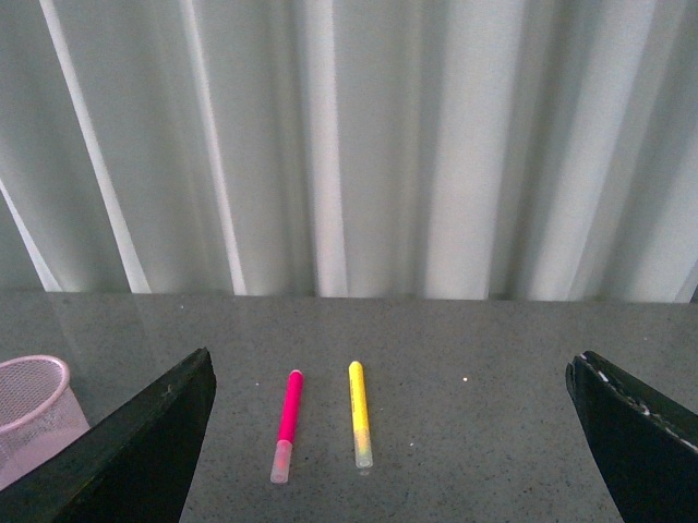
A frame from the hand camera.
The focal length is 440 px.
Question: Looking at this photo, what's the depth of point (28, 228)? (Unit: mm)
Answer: 612mm

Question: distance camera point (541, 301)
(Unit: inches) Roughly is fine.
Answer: 25in

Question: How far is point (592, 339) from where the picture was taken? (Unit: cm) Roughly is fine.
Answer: 56cm

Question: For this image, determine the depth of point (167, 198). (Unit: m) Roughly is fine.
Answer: 0.63m

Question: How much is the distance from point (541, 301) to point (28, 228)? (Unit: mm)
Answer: 745mm

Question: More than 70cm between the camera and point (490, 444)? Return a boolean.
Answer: false

